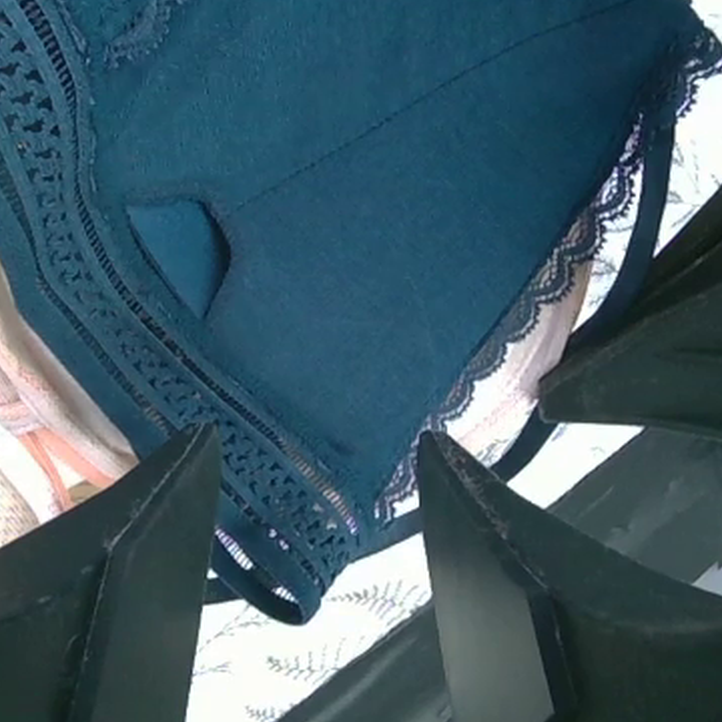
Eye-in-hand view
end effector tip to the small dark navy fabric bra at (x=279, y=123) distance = 0.08m
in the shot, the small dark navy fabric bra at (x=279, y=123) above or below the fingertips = above
